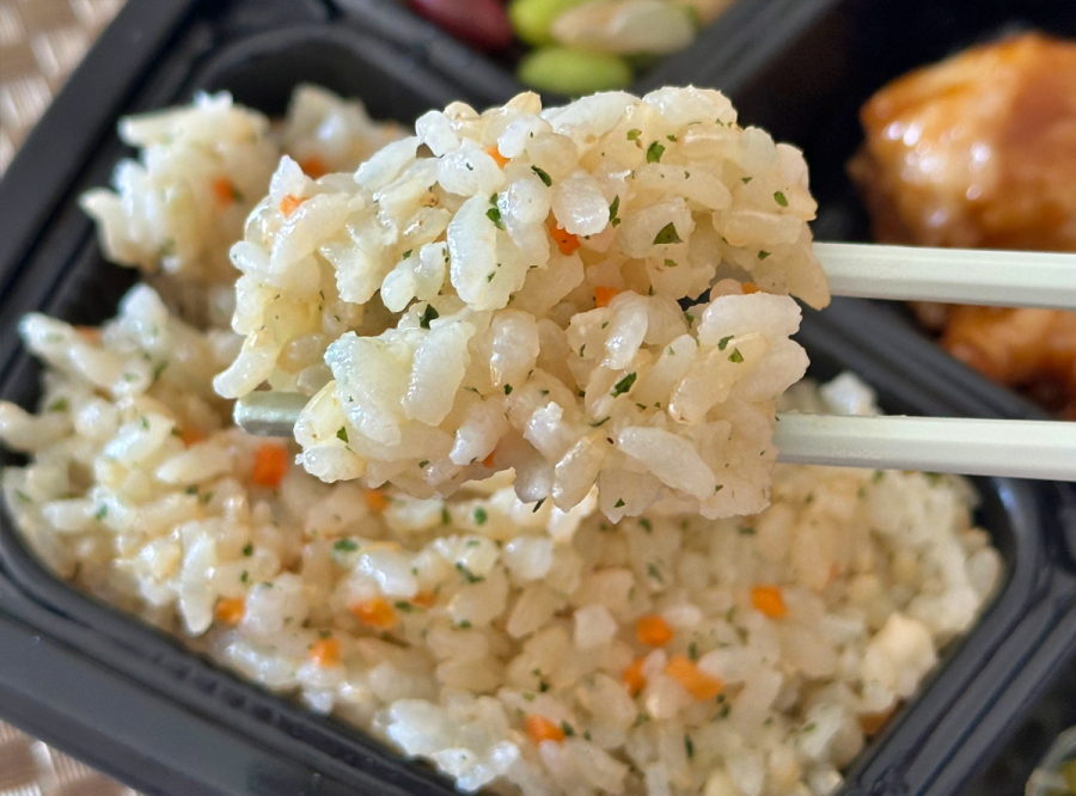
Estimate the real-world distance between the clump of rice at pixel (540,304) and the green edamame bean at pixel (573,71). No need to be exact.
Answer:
About 6cm
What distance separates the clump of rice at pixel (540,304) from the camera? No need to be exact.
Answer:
About 9cm
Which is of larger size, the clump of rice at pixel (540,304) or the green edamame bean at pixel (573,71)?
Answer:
The clump of rice
